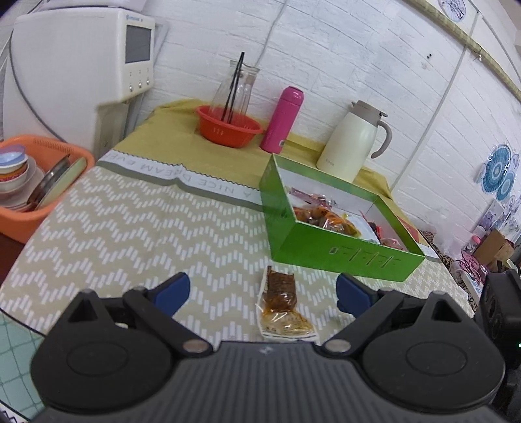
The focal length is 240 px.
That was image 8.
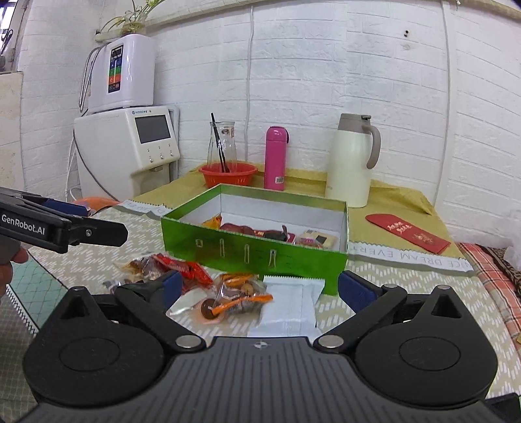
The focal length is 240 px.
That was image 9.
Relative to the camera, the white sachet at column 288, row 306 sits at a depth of 25 centimetres.
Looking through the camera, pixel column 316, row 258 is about 29 centimetres away.
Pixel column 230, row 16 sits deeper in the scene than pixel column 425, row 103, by 9 centimetres.
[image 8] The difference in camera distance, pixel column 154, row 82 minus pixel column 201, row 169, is 15 centimetres.
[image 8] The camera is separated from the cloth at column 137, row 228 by 26 centimetres.
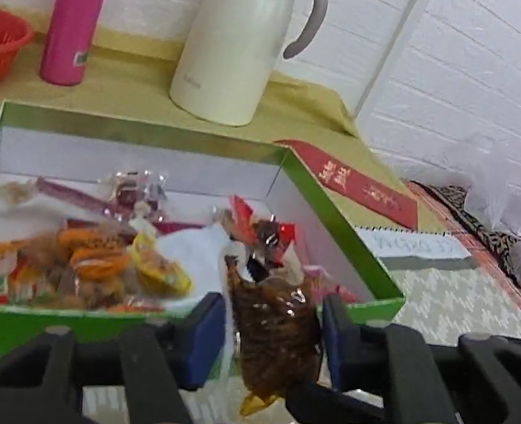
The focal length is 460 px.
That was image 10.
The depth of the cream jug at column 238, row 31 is 56 centimetres.
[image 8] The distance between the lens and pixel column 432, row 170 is 86 centimetres.
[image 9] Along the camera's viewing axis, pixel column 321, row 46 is 62 centimetres out.
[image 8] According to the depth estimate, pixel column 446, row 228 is 91 centimetres from the camera.
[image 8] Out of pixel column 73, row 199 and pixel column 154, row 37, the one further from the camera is pixel column 154, row 37.
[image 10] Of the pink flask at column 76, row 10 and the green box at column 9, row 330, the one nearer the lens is the green box.
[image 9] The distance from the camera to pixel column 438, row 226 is 53 centimetres.
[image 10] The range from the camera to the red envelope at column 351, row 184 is 62 centimetres.
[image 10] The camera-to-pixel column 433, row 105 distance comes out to 91 centimetres.
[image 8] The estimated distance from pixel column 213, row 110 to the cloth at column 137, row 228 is 41 centimetres.
